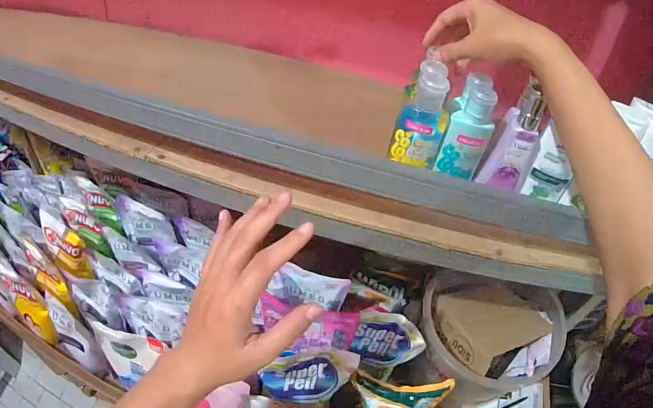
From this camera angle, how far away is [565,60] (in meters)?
0.257

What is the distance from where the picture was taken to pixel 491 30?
300 millimetres

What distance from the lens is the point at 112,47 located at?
1.778 ft

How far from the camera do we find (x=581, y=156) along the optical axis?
26.2 cm

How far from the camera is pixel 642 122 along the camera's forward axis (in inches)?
12.27

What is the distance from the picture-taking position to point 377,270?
2.661 feet

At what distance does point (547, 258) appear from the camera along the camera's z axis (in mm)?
374

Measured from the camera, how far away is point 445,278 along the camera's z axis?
0.655 m

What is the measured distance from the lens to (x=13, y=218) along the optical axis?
0.624 m
